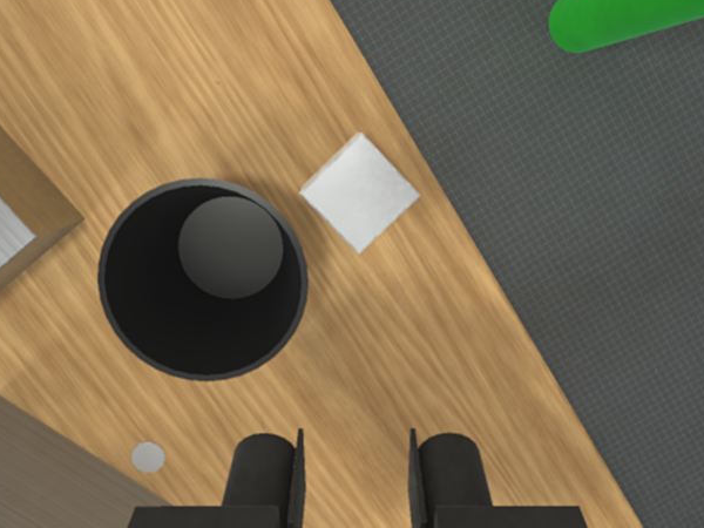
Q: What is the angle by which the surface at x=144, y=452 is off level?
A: ~0°
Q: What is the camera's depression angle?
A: ~78°
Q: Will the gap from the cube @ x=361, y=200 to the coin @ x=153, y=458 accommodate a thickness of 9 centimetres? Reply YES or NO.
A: YES
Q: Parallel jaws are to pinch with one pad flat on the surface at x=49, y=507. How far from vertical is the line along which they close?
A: ~90°
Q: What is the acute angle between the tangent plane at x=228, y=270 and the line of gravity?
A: ~90°
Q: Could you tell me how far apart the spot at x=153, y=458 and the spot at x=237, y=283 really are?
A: ~12 centimetres
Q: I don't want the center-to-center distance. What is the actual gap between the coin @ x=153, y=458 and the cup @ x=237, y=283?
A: ~9 centimetres
